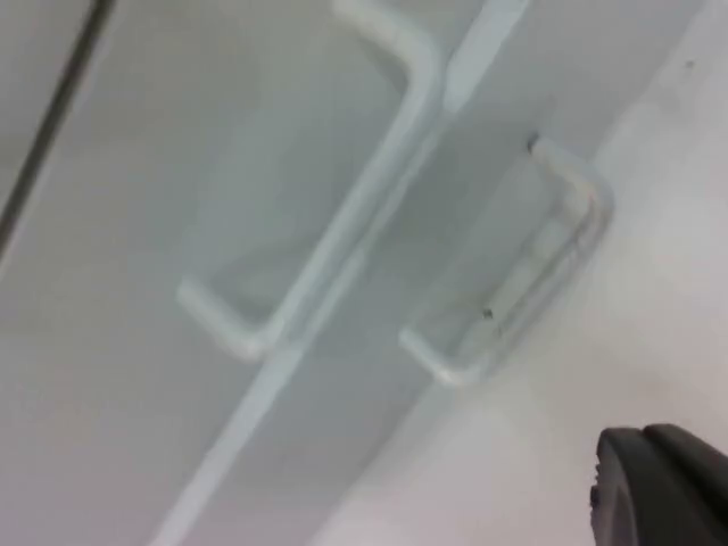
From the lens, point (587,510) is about 8.6 inches away.
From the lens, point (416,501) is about 9.9 inches away.
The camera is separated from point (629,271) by 8.8 inches.
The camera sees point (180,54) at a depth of 4.5 inches.
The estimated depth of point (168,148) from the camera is 4.9 inches.
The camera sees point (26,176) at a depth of 4.4 inches.
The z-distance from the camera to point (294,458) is 8.8 inches.
